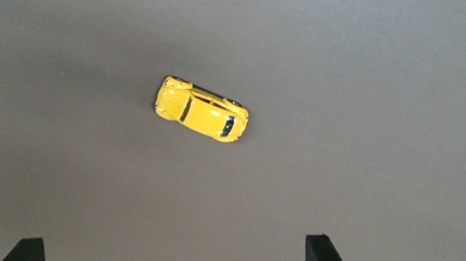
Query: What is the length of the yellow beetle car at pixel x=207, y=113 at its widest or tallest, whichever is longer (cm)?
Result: 10.3 centimetres.
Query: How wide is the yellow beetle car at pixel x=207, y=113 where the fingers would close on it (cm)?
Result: 4.6 centimetres.
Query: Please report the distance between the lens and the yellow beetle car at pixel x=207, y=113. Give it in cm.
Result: 47.5 centimetres.
